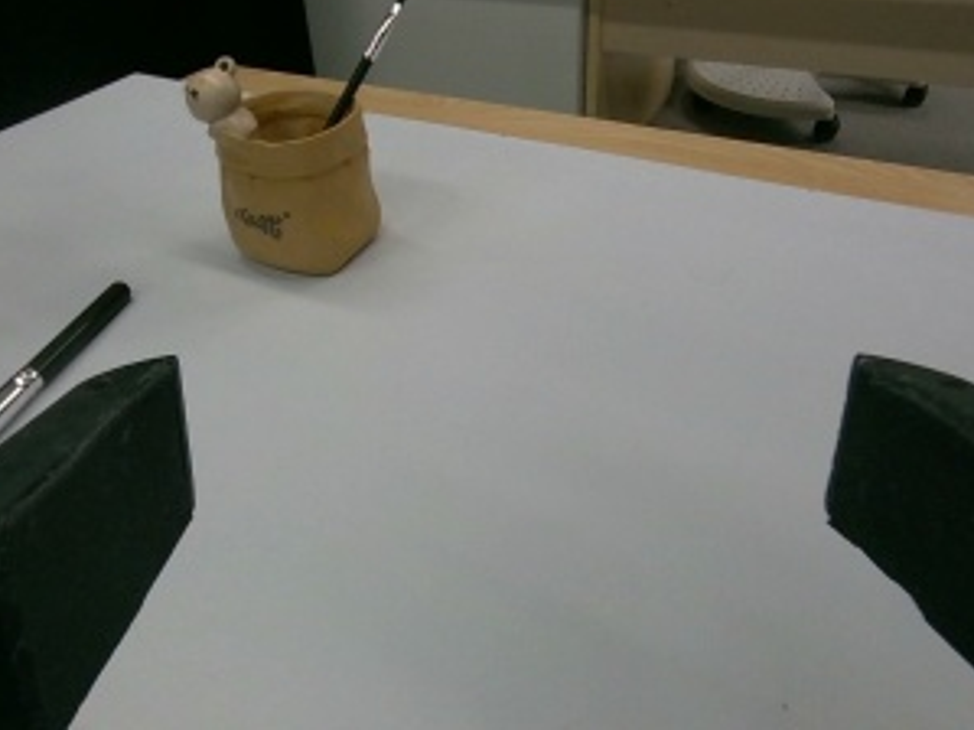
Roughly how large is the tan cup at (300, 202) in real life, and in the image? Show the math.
Real span ≈ 10.2 cm
Endpoints: (293, 91), (306, 273)
Apparent span = √((306 − 293)² + (273 − 91)²) = 182 px
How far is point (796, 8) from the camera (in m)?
1.290
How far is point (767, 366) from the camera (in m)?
0.297
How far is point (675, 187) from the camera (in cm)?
42.2
